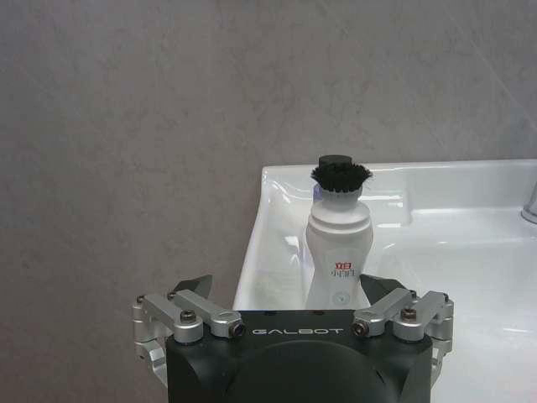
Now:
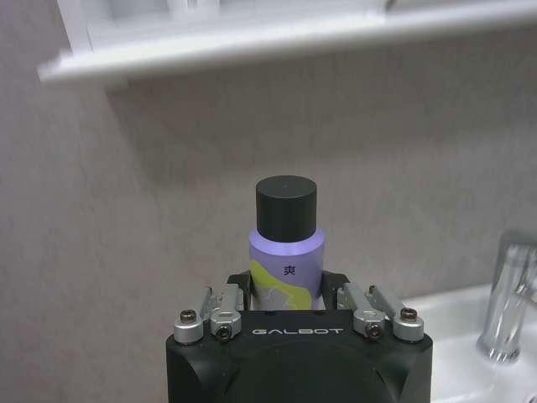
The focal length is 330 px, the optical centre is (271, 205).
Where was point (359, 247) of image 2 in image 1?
[412, 94]
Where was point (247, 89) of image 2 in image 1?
out of view
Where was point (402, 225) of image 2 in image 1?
[461, 75]
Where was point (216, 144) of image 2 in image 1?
out of view
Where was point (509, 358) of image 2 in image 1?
out of view
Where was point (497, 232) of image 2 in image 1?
out of view
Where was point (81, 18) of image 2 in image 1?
out of view
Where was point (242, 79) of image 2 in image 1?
out of view
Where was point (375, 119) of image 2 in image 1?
out of view
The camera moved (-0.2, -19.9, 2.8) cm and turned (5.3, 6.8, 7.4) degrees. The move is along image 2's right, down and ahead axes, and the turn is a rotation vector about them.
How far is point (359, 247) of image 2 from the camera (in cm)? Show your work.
Match in image 1: (412, 94)
Lens distortion: small
Without the rotation = (412, 94) rotated by (-5.3, -6.8, -7.4) degrees = (352, 117)
Shift in y = 117 - 247 = -130 px
Pixels from centre = 117 - 205 = -88 px
Depth = (focal length * move down - pixels from centre * move ahead) / shift = (330 * (-19.9) - (-88) * 2.8) / (-130) = (-6567 - (-246.4)) / (-130) = -6320.6 / (-130) = 48.6 cm
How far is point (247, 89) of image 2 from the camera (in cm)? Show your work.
Match in image 1: out of view, so can't triangulate
Depth ~ 39.5 cm
